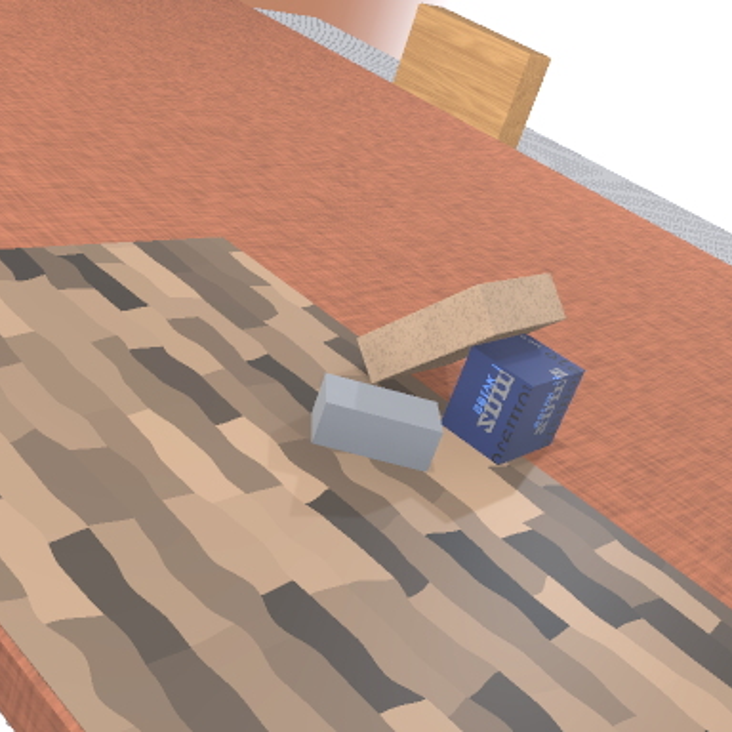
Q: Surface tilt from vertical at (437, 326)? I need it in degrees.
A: 0
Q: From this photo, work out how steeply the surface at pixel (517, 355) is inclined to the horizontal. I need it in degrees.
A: 0
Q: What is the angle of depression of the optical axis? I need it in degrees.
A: 25
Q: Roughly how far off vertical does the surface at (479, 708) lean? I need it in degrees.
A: 90
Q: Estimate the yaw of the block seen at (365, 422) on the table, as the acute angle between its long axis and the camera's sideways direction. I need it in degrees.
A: 3
